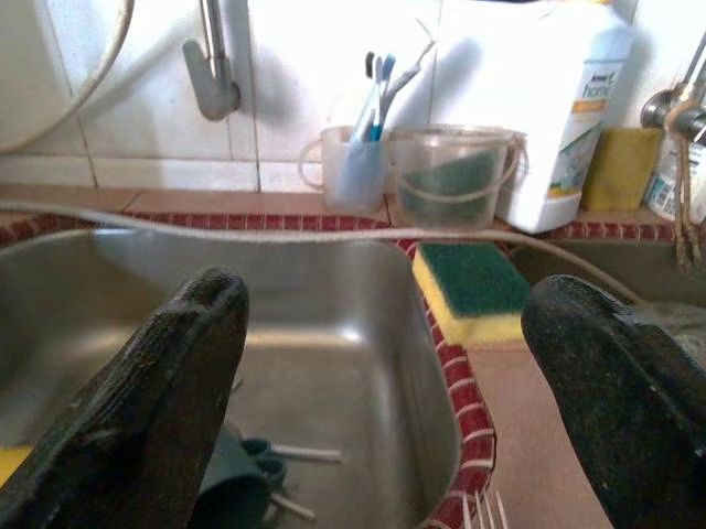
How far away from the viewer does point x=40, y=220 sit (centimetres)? In camera coordinates, point x=40, y=220 has a depth of 43.5 cm.
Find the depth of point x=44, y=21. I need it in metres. Along the camera's viewing axis, point x=44, y=21 is 0.427 m out.
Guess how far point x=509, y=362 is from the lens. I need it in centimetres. Measured from the camera, point x=509, y=362 is 28.8 cm away.
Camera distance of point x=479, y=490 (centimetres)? Point x=479, y=490 appears at a camera distance of 20.8 cm.
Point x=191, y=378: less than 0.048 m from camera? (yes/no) no
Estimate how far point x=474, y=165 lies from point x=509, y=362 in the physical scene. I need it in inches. A straight line from point x=509, y=362 to point x=474, y=165 would be 7.2 in long.
